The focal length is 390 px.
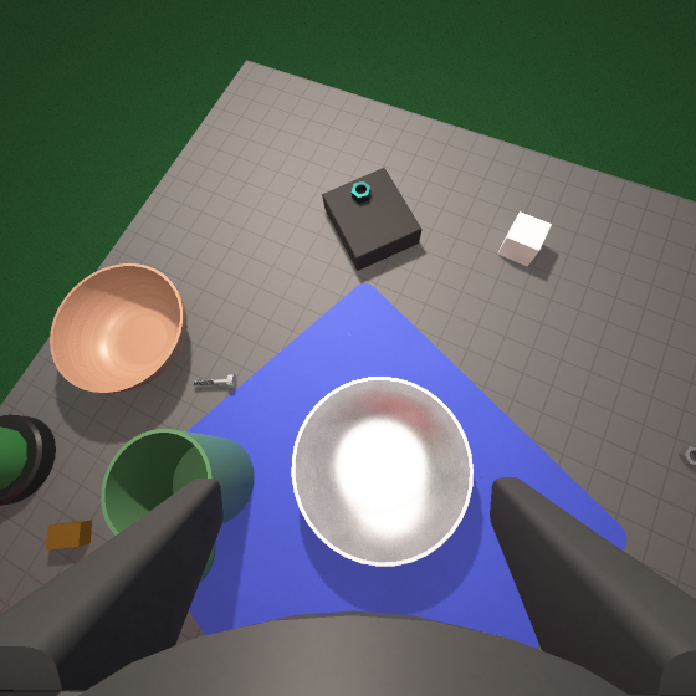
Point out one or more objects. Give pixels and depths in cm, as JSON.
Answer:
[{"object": "mug", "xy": [168, 471], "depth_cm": 37.8}, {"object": "bowl", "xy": [382, 471], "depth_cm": 37.6}, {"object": "cube", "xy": [525, 239], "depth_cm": 40.2}, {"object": "box", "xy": [372, 220], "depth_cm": 42.7}, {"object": "nut", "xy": [359, 188], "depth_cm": 43.5}, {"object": "block", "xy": [68, 535], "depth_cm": 36.9}]

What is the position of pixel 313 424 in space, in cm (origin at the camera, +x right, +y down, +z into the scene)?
(-3.3, 7.3, 36.7)

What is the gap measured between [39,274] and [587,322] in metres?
1.51

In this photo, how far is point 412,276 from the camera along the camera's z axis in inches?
17.22

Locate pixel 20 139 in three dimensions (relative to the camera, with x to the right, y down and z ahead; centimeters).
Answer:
(-119.2, -75.8, 140.3)

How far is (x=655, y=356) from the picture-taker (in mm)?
393

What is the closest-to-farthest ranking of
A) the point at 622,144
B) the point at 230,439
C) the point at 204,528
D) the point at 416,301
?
1. the point at 204,528
2. the point at 230,439
3. the point at 416,301
4. the point at 622,144

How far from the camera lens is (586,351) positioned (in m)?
0.40

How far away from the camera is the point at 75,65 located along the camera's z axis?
149.3 cm

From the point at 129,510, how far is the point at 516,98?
1.57 m

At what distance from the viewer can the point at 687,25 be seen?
1.34 metres

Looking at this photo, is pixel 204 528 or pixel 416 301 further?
pixel 416 301

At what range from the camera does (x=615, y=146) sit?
121.9cm

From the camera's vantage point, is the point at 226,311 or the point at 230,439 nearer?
the point at 230,439

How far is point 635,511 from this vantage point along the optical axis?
0.35 metres

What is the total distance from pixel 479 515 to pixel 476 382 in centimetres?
12.7

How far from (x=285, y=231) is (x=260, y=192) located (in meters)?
0.07

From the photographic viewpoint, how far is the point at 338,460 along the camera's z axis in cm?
38.1
